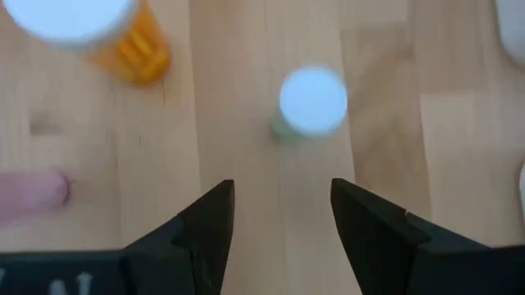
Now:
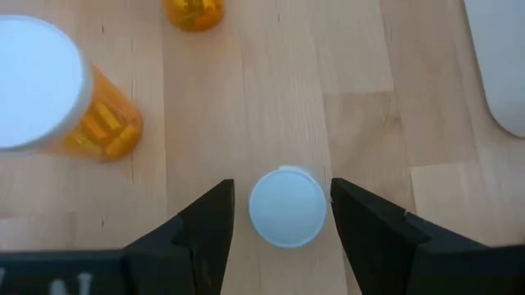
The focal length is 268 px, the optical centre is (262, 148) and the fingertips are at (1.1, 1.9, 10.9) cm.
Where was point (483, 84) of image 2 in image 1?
[497, 12]
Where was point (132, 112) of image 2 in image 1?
[162, 39]
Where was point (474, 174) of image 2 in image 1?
[481, 104]
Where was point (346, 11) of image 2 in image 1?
out of view
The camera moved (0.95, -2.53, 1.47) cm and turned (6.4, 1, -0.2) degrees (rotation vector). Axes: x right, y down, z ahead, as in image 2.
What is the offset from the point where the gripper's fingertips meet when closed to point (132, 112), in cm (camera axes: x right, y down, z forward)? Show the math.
Same point in image 1: (162, 39)
Lens distortion: small
Corrected for the turn = (162, 39) rotated by (-6.4, -1, 0.2) degrees = (161, 72)
Shift in y = 72 − 112 = -40 px
Pixels from centre = 72 − 148 = -76 px
Depth = (focal length × move down − pixels from centre × move ahead) / shift = (268 × (-2.53) − (-76) × 1.47) / (-40) = (-678.04 − (-111.72)) / (-40) = -566.32 / (-40) = 14.2 cm
Right of the camera = (x − centre x) × depth / focal length = (132 − 262) × 14.2 / 268 = -6.9 cm
Down from the camera = (y − centre y) × depth / focal length = (112 − 148) × 14.2 / 268 = -1.9 cm
Offset = (right, down, depth) − fingertips = (-6.9, -1.9, 14.2) − (1.1, 1.9, 10.9) = (-8.0, -3.8, 3.3) cm
Between the fingers? no
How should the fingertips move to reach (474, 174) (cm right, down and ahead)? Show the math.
Same point in image 1: (481, 104)
Lens distortion: small
Corrected for the turn = (481, 104) rotated by (-6.4, -1, 0.2) degrees = (471, 135)
Shift in y = 135 − 174 = -39 px
Pixels from centre = 135 − 148 = -13 px
Depth = (focal length × move down − pixels from centre × move ahead) / shift = (268 × (-2.53) − (-13) × 1.47) / (-39) = (-678.04 − (-19.11)) / (-39) = -658.93 / (-39) = 16.9 cm
Right of the camera ≈ 13.6 cm
Down from the camera ≈ 1.7 cm
Offset = (right, down, depth) − fingertips = (13.6, 1.7, 16.9) − (1.1, 1.9, 10.9) = (12.5, -0.2, 6.0) cm
Between the fingers? no
